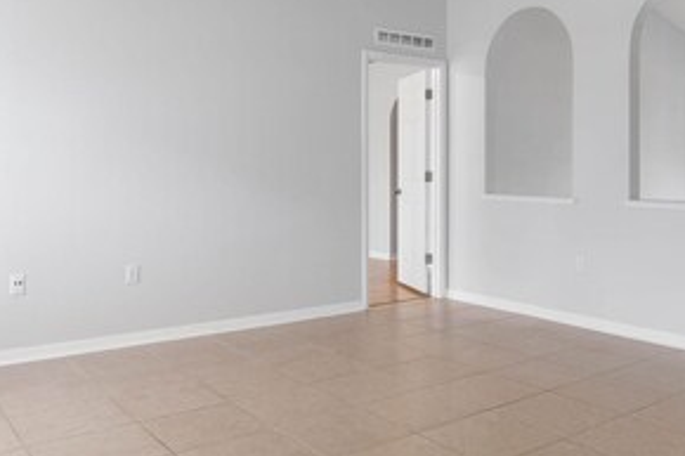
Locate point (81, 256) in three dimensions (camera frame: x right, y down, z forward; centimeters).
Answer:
(-162, 17, 482)

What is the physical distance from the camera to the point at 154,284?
5.08 m

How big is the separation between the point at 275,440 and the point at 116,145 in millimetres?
2443

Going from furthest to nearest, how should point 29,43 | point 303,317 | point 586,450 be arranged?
point 303,317, point 29,43, point 586,450

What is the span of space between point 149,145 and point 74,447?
2252 mm

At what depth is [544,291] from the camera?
5.48m

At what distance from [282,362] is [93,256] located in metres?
1.41

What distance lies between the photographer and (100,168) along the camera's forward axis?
15.9ft

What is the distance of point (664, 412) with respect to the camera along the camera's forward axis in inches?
136

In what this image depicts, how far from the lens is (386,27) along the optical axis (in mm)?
5923

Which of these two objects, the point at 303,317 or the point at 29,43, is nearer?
the point at 29,43

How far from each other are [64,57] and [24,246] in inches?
46.3

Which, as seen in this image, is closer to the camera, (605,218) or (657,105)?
(605,218)

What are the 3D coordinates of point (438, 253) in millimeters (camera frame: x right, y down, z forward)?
(850, 217, 6388)

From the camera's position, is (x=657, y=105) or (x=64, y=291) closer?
(x=64, y=291)

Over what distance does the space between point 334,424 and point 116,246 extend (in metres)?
2.18

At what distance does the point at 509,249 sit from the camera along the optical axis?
19.0ft

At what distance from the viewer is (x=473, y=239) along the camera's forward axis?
6128mm

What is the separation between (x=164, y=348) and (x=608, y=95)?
3.39m

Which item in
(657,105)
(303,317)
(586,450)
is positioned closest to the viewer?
(586,450)

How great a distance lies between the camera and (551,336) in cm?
496

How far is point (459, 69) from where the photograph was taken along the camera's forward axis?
6.17m

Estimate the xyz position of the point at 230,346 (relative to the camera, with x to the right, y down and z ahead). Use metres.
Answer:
(-0.71, 0.76, 4.96)
